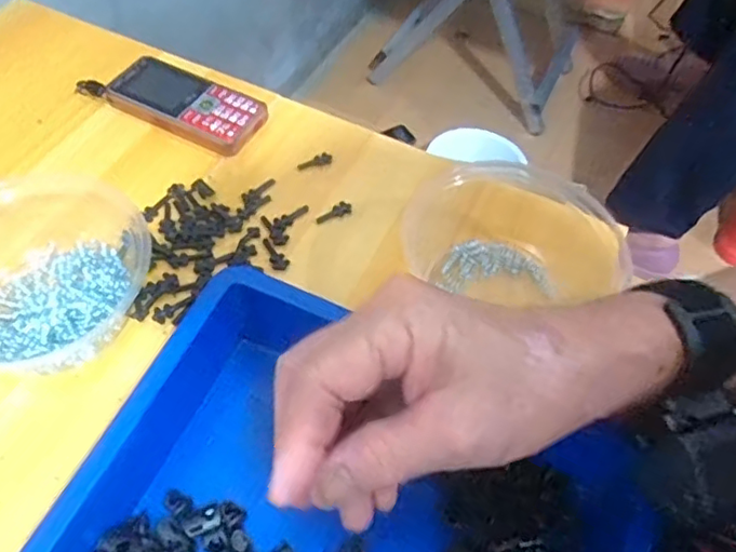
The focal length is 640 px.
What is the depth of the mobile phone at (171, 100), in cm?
52.8
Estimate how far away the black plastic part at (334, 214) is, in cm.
47.0
